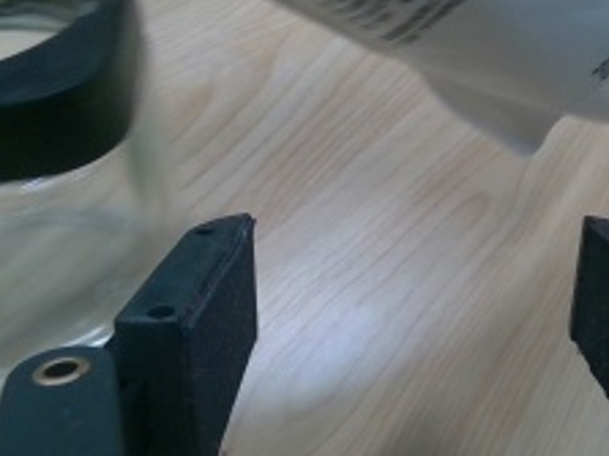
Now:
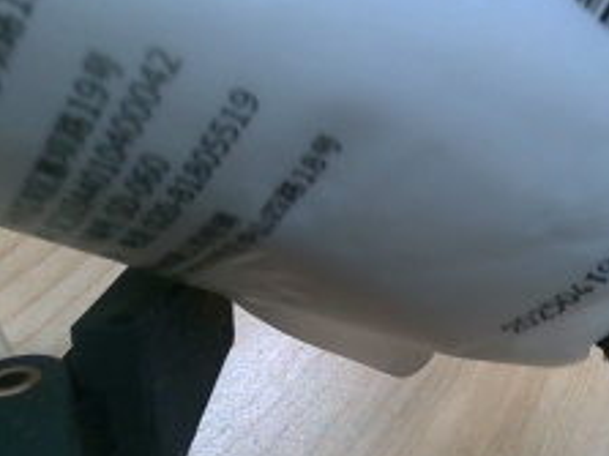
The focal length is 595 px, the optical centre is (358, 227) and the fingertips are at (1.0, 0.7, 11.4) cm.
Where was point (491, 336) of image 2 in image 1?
[587, 83]
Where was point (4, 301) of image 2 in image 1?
[185, 171]
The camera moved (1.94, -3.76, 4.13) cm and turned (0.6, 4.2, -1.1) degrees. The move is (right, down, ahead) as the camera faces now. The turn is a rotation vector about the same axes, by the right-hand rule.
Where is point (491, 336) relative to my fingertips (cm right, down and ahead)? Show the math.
Match in image 1: (587, 83)
Lens distortion: small
With the camera's turn undone = (587, 83) rotated by (-0.6, -4.2, 1.1) degrees = (540, 97)
Parallax in y = 97 - 336 = -239 px
Pixels from centre = 97 - 227 = -130 px
Depth = (focal length * move down - pixels from centre * move ahead) / parallax = (595 * (-3.76) - (-130) * 4.13) / (-239) = (-2237.2 - (-536.9)) / (-239) = -1700.3 / (-239) = 7.1 cm
Right of the camera = (x - centre x) * depth / focal length = (491 - 358) * 7.1 / 595 = 1.6 cm
Down from the camera = (y - centre y) * depth / focal length = (336 - 227) * 7.1 / 595 = 1.3 cm
Offset = (right, down, depth) - fingertips = (1.6, 1.3, 7.1) - (1.0, 0.7, 11.4) = (0.6, 0.6, -4.3) cm
Would closing now pinch that exact spot? maybe
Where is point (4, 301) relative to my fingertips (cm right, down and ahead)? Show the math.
Match in image 1: (185, 171)
Lens distortion: small
With the camera's turn undone = (185, 171) rotated by (-0.6, -4.2, 1.1) degrees = (138, 172)
Parallax in x = 138 - 4 = 134 px
Pixels from centre = 138 - 358 = -220 px
Depth = (focal length * move right - pixels from centre * move ahead) / parallax = (595 * 1.94 - (-220) * 4.13) / 134 = (1154.3 - (-908.6)) / 134 = 2062.9 / 134 = 15.4 cm
Right of the camera = (x - centre x) * depth / focal length = (4 - 358) * 15.4 / 595 = -9.2 cm
Down from the camera = (y - centre y) * depth / focal length = (301 - 227) * 15.4 / 595 = 1.9 cm
Offset = (right, down, depth) - fingertips = (-9.2, 1.9, 15.4) - (1.0, 0.7, 11.4) = (-10.2, 1.2, 4.0) cm
Would closing now pinch that exact spot? no
